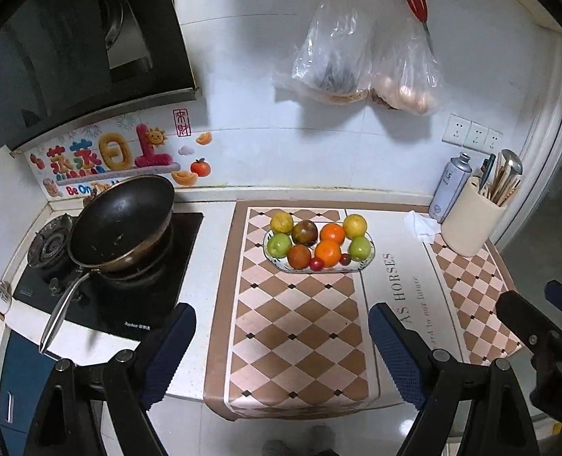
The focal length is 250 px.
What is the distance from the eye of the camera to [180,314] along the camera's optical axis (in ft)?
0.323

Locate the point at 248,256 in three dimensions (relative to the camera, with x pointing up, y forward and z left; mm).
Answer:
(-68, 587, 78)

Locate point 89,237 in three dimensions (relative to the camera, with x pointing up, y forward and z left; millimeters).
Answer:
(-21, 496, 502)

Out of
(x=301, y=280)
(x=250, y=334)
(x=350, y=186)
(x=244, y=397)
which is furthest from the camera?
(x=350, y=186)

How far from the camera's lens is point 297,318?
473 mm

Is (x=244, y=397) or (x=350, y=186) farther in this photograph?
(x=350, y=186)

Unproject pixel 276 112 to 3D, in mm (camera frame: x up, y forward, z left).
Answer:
(285, 551, 12)

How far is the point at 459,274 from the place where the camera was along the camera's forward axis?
1.774 ft

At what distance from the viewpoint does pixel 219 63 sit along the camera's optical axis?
453 mm

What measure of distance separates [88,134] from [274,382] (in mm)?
834

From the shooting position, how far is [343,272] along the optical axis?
538mm

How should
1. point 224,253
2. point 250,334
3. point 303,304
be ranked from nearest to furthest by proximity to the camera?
point 250,334, point 303,304, point 224,253

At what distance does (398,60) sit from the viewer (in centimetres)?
37.2

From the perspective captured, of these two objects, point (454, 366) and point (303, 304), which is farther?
point (303, 304)

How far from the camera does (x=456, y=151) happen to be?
0.590 metres

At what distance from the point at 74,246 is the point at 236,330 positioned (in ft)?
1.437

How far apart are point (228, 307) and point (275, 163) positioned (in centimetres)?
39.9

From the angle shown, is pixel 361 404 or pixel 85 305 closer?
pixel 361 404

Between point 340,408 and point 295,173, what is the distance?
606mm

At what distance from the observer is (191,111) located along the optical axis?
0.537 meters

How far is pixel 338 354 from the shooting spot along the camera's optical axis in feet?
1.366

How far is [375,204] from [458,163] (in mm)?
302

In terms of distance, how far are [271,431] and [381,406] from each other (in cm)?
74.4
